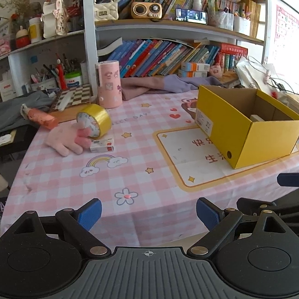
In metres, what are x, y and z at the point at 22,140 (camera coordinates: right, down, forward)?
(-0.398, -0.034, 0.432)

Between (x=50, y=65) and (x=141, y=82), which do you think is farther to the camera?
(x=50, y=65)

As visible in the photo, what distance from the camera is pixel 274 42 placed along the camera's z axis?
0.962m

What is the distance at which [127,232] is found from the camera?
29.5 cm

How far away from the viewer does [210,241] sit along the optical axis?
0.204ft

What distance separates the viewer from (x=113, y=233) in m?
0.286

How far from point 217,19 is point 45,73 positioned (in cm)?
89.3

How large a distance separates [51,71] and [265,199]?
1.051m

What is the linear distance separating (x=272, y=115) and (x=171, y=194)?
0.415 m

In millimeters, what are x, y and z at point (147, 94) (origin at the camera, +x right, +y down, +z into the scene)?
(-10, -229, 691)

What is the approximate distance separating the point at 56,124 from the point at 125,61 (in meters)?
0.455

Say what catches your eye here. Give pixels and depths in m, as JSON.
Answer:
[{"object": "orange-pink tube", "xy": [41, 118], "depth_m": 0.450}, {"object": "lilac cloth", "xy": [155, 84], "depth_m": 0.674}, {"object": "pink plush glove", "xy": [66, 141], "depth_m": 0.393}, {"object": "tall pink cylinder", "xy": [109, 84], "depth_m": 0.531}, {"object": "small white box", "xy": [102, 145], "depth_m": 0.383}]

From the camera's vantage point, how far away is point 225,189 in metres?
0.297

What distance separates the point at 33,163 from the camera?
35.4cm

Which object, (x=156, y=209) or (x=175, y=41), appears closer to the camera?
(x=156, y=209)

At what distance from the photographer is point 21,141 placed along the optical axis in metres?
0.432

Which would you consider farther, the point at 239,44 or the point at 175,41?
the point at 239,44

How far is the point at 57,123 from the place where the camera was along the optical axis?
1.594ft
